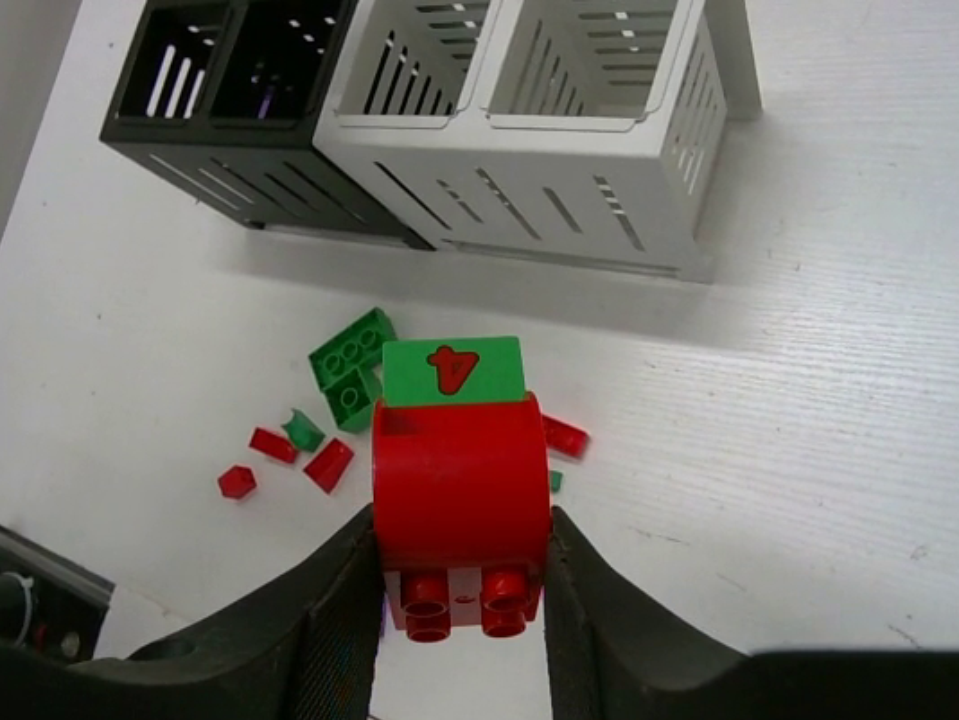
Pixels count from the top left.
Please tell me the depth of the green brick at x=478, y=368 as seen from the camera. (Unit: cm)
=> 15.2 cm.
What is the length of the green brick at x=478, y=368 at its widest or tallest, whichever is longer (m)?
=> 0.029 m.
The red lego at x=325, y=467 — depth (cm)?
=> 46.8 cm.
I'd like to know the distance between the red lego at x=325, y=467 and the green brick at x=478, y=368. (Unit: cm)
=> 33.6 cm.
